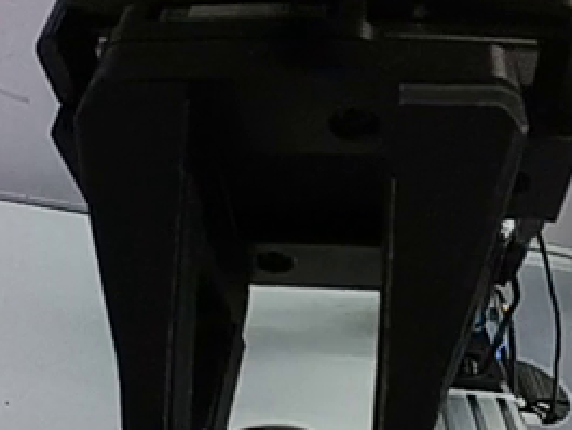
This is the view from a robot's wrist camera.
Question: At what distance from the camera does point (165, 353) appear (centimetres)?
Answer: 10.9

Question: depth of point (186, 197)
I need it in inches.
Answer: 4.6

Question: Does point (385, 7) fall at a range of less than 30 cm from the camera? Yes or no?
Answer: yes

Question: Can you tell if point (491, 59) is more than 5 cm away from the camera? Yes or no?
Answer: yes

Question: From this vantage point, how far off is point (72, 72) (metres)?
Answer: 0.137

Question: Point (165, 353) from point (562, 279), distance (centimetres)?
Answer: 85.3

